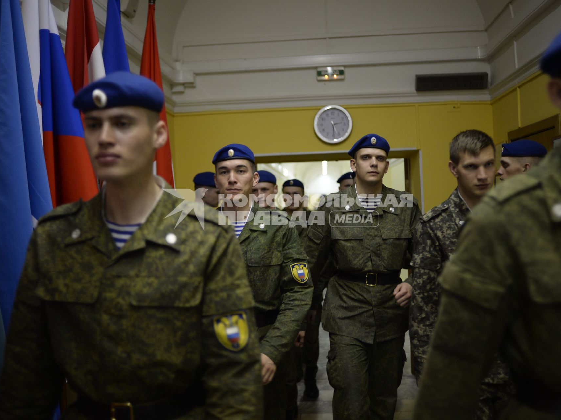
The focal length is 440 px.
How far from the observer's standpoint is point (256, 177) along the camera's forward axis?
260 centimetres

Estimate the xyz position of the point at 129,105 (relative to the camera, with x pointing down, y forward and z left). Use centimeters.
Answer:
(-27, 112, 38)

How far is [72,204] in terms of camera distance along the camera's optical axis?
125 centimetres

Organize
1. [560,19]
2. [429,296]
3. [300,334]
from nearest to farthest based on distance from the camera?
1. [429,296]
2. [300,334]
3. [560,19]

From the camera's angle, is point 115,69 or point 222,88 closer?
point 115,69

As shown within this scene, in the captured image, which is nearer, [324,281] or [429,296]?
[429,296]

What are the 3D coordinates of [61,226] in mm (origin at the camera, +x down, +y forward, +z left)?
(45, 1206, 598)

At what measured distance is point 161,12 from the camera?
5474mm

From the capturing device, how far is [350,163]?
10.4 ft

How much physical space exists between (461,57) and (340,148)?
1.96 meters

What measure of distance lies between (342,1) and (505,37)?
2177 mm

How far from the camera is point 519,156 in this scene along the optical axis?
9.25 feet

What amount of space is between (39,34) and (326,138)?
13.3 feet

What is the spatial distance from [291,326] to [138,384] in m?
1.05

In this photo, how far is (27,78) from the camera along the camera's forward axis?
2.08m

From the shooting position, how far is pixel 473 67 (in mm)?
5778

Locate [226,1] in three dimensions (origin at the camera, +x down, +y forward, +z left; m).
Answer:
(-2.89, 6.09, 0.74)

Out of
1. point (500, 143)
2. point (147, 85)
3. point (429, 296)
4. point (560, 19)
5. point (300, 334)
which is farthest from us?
point (500, 143)

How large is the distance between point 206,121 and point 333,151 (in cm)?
178

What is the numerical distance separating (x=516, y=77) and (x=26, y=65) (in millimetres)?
4996

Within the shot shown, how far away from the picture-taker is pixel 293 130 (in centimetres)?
594

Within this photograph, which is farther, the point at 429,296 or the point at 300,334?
the point at 300,334

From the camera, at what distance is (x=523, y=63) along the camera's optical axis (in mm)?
4761
